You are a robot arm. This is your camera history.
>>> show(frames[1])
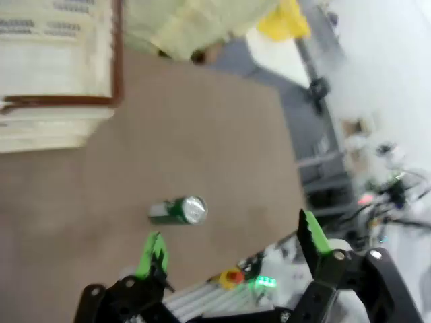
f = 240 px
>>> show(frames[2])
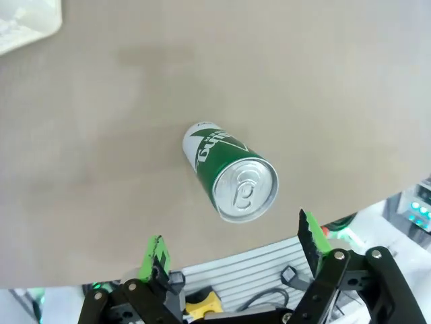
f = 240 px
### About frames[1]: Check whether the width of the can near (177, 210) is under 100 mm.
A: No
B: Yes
B

